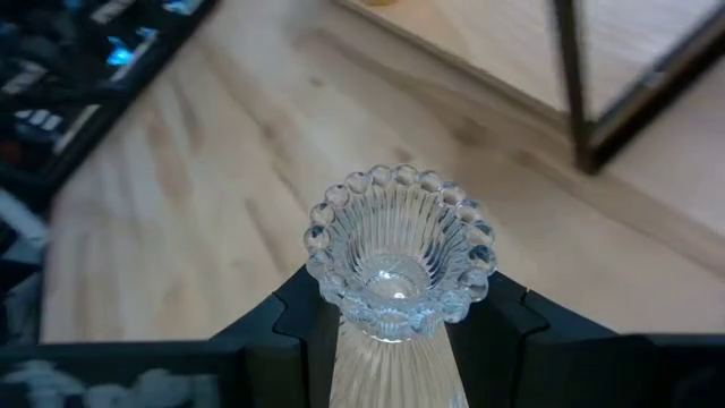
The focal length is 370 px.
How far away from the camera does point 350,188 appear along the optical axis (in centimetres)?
8.6

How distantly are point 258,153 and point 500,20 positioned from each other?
0.245 meters

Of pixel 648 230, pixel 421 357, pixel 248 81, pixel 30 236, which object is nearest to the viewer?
pixel 648 230

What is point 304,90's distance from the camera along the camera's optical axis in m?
0.371

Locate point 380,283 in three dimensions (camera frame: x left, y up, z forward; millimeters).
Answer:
(-6, -21, 99)

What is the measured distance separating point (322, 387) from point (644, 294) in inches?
6.45

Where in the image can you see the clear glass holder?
[395, 245]

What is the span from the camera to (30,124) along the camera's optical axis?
2.072 ft

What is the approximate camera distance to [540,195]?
0.682 feet

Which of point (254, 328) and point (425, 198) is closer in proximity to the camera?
point (254, 328)

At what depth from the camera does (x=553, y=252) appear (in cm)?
19.3

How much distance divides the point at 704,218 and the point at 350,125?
0.233 metres

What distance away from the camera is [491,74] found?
20.7 centimetres

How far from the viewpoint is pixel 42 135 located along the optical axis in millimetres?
649

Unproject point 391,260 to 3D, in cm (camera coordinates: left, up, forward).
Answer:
(-0.9, -1.5, 9.8)

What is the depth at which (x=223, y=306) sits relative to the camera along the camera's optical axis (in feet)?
1.001

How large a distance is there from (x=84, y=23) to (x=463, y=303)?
551 millimetres

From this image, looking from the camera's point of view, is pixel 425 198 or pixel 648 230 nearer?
pixel 425 198
